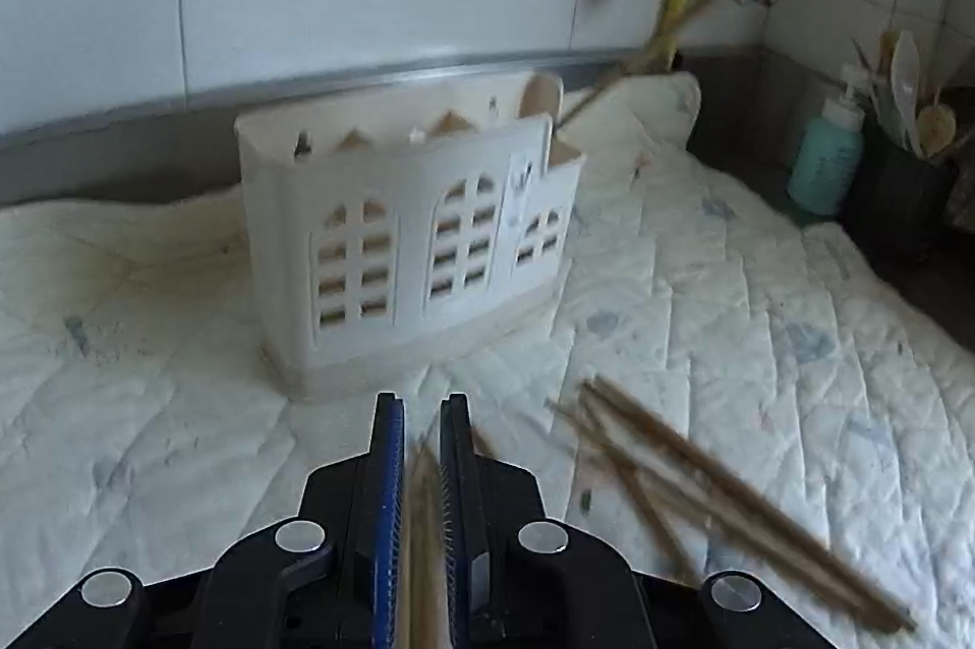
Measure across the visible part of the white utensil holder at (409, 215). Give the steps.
Actual span ≈ 15.4 cm
Edge pixels: (398, 87), (439, 357)
Apparent span = √((439 - 398)² + (357 - 87)²) = 273 px
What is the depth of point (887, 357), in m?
0.37
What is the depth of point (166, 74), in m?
0.38
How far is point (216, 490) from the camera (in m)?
0.28
